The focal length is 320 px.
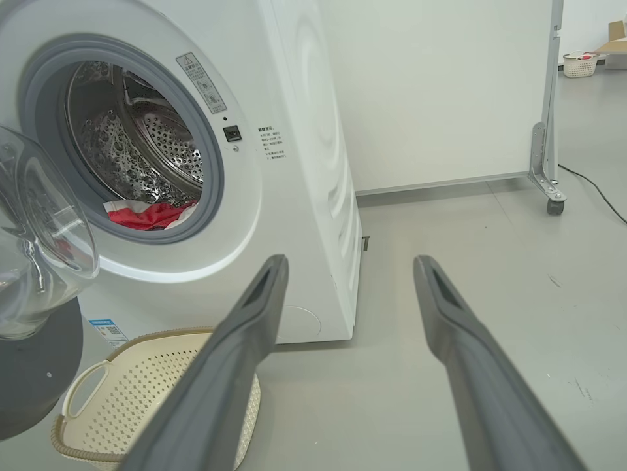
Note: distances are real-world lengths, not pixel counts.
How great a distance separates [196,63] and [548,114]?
88.6 cm

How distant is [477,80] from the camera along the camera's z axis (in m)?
0.84

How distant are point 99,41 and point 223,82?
159 millimetres

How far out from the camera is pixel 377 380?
21.58 inches

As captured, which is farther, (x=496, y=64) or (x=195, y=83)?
(x=496, y=64)

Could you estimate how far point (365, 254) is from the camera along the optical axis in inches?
36.28

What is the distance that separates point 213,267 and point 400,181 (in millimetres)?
688

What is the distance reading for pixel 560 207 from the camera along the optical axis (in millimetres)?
731

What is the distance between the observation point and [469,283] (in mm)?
665

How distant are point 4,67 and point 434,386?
2.526 ft

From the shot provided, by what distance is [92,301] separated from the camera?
2.257ft

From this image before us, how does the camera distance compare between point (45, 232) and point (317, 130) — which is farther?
point (317, 130)

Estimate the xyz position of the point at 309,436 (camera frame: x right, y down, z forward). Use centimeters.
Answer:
(-0.8, 33.2, 50.6)

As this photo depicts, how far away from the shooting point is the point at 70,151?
569 mm

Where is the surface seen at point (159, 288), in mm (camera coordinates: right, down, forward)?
(-290, 101, 622)

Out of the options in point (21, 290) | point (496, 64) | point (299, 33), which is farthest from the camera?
point (496, 64)

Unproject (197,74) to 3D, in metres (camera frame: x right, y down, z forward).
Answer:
(-0.145, -0.202, 0.430)

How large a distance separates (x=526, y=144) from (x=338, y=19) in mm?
617

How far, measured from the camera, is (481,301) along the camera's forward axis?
0.61m

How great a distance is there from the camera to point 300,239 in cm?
50.5

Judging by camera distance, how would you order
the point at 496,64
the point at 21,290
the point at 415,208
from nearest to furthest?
the point at 21,290 → the point at 496,64 → the point at 415,208

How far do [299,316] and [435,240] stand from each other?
46.1 cm

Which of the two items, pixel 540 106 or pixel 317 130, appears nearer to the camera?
pixel 317 130
